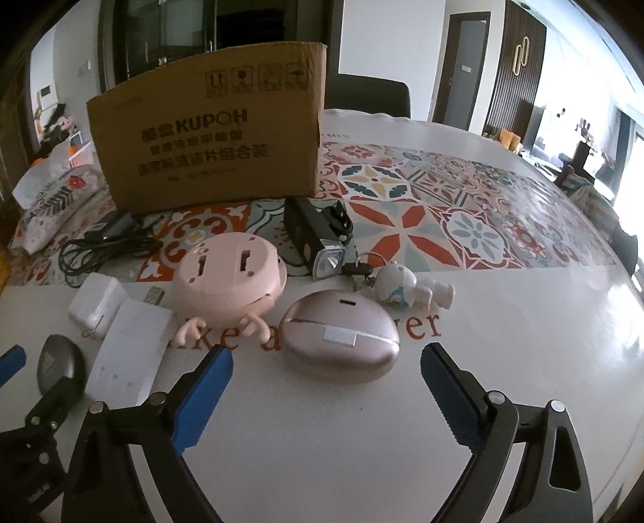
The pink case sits 112 millimetres from the camera.
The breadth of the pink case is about 60 millimetres.
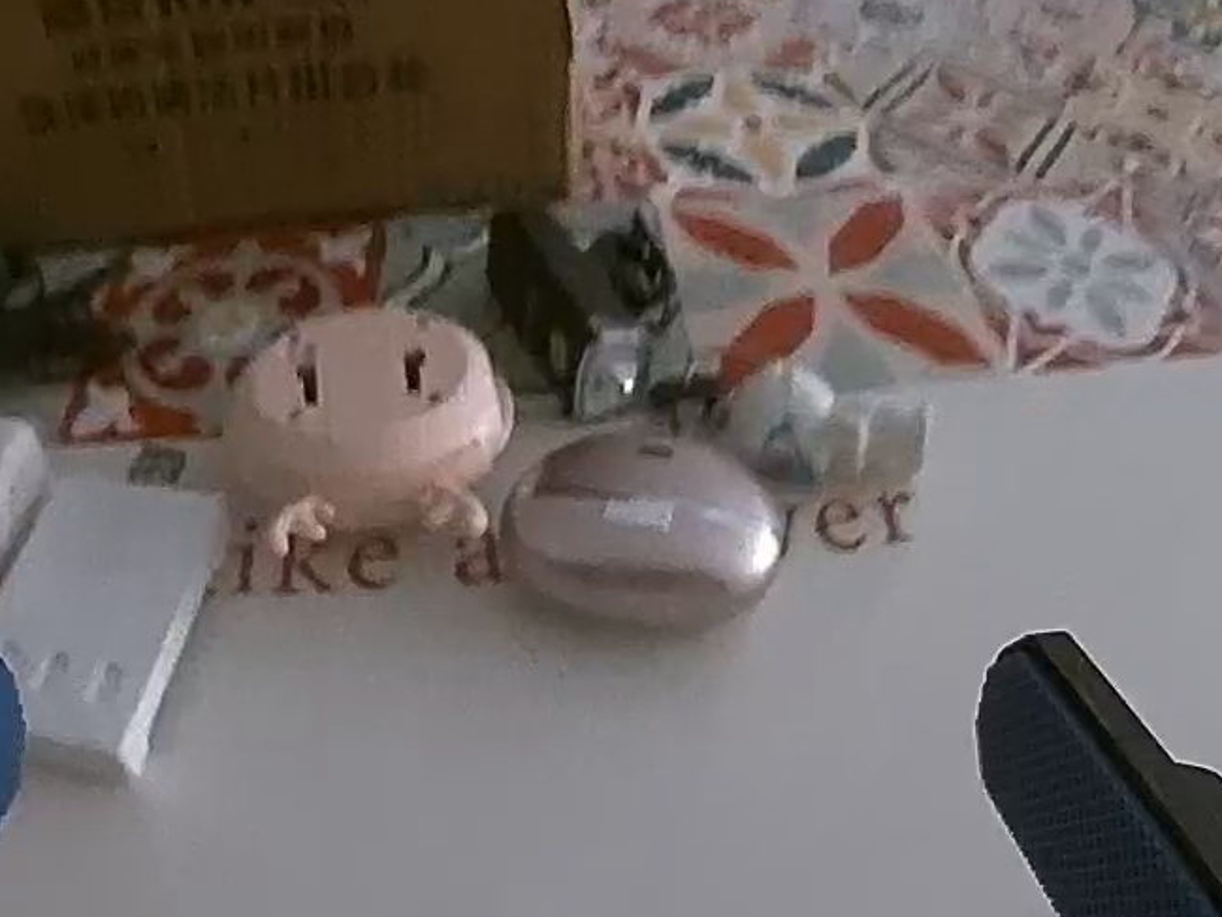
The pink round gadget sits 264 millimetres from the camera.
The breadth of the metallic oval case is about 64 millimetres.
